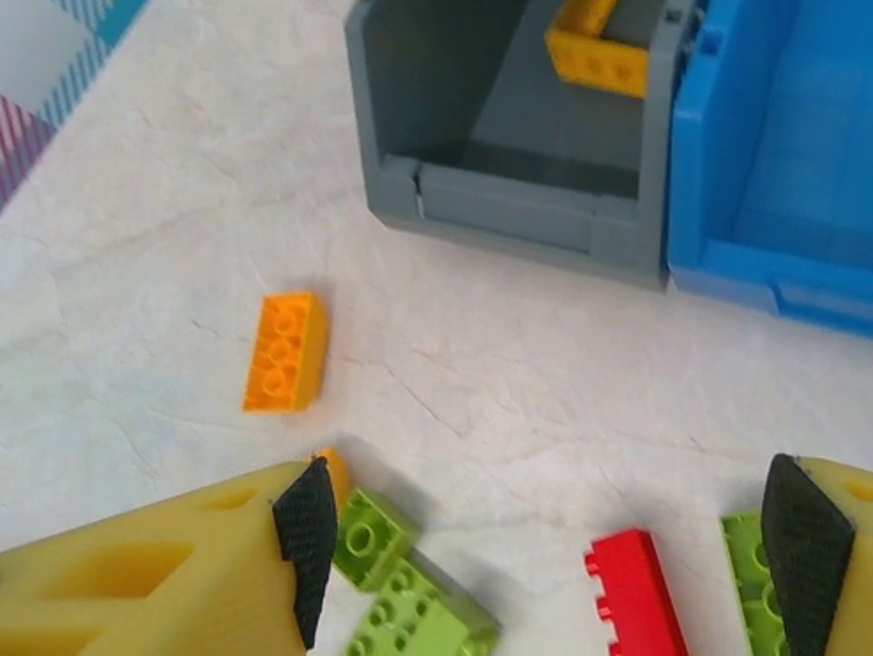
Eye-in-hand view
The arm must reach the orange brick at 283,350, starting from the red lego at 637,593; which direction across the image is that, right or left?

left

Would the test x > width / 2 evaluate to true for the red lego at 637,593?

yes

If the robot was trying to centre the orange brick at 283,350, did its aim overshoot to the left?

no

